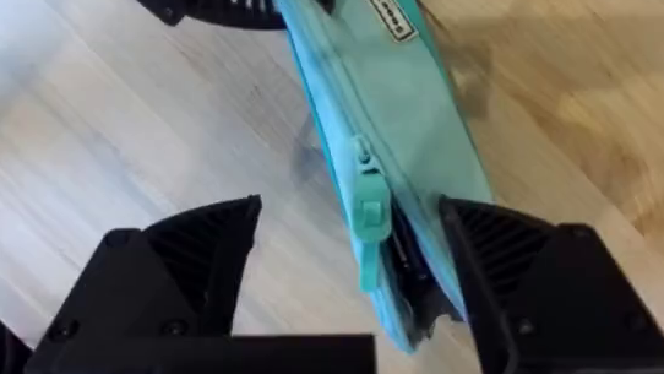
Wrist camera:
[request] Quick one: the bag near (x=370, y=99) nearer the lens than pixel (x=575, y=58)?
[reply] Yes
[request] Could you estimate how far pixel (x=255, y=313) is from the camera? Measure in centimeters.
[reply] Around 36 cm
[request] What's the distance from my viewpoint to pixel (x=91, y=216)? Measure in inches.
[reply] Around 14 in
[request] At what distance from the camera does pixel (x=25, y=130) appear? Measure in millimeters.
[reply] Around 357 mm
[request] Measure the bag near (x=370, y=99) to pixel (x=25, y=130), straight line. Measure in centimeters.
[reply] Around 30 cm
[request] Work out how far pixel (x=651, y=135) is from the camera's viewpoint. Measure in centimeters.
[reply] Around 26 cm
